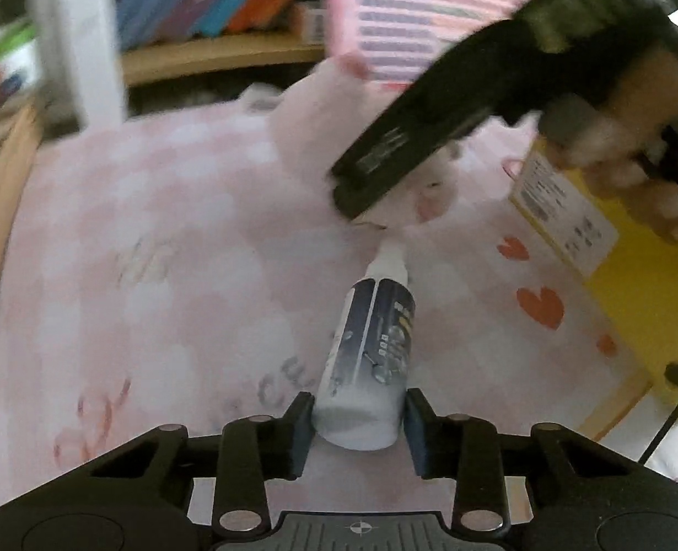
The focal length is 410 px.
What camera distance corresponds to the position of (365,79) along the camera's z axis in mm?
179

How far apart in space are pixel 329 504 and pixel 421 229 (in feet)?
0.57

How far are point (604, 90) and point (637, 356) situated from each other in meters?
0.19

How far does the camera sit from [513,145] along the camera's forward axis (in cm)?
36.4

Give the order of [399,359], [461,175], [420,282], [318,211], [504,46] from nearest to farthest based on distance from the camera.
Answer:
[504,46] → [399,359] → [420,282] → [318,211] → [461,175]

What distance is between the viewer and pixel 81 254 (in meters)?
0.22

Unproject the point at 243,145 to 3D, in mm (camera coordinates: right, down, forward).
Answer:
(-74, -101, 304)

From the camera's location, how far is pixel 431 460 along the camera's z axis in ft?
0.31

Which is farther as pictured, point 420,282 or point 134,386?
point 420,282

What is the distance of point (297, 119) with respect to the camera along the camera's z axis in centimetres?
18.6

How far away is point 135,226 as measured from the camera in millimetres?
236

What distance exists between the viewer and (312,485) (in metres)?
0.15

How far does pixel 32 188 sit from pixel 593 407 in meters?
0.41

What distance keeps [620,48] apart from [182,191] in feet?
0.84

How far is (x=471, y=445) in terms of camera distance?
8.2 centimetres

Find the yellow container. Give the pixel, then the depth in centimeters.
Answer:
[654,295], 19.2 centimeters

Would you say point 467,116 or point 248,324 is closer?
point 467,116

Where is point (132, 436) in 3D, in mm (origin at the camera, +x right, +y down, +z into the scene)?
(-91, 68, 154)

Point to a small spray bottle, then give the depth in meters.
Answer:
[376, 340], 0.144 meters

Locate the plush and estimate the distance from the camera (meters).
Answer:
(307, 130), 0.185 meters
